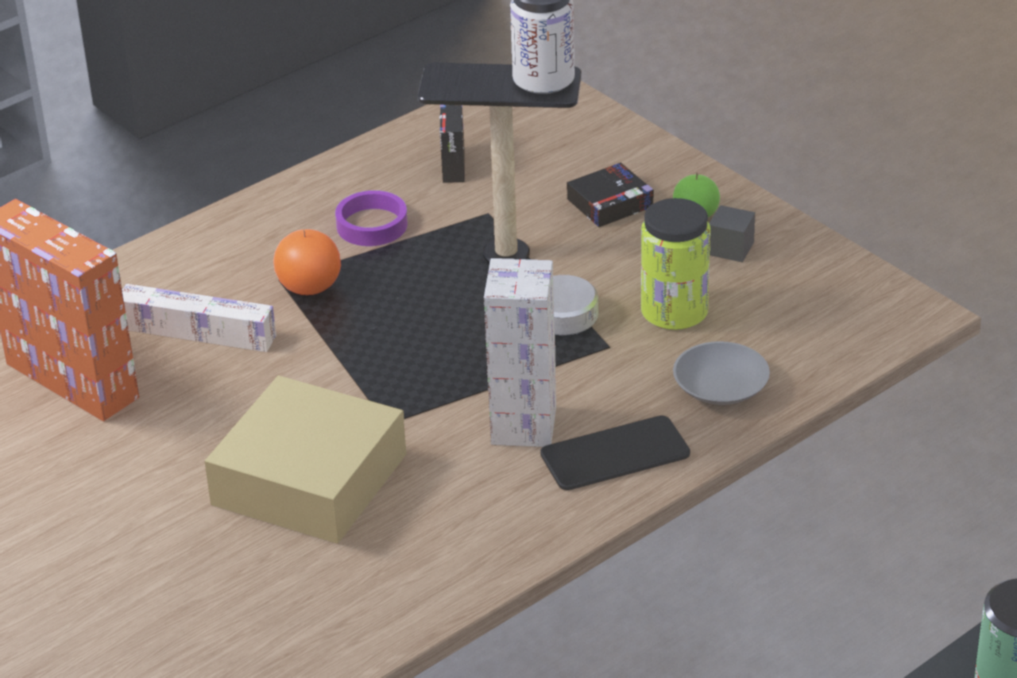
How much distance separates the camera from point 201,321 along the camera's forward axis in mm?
2926

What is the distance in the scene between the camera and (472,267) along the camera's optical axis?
304.9cm

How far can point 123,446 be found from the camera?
2.796 m

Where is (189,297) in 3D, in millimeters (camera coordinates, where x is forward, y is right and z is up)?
(2943, -388, 51)

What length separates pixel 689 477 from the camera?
2.723 m

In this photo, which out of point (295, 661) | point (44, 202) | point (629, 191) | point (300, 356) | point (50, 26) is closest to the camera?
point (295, 661)

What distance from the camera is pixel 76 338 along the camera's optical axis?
2775mm

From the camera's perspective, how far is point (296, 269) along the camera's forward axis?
116.71 inches

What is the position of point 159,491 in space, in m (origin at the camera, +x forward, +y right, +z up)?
(2.731, -0.394, -0.173)

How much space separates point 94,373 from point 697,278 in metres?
0.720

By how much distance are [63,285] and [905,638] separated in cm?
137.1

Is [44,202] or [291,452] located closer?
[291,452]

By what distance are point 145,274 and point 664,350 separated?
673 mm

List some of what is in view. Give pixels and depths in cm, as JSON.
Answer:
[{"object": "box", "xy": [452, 144], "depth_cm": 316.6}]

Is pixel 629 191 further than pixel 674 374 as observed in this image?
Yes

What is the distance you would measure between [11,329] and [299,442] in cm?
42.0

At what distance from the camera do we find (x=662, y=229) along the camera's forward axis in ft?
9.361

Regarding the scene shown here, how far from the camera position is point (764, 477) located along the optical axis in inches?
146.71
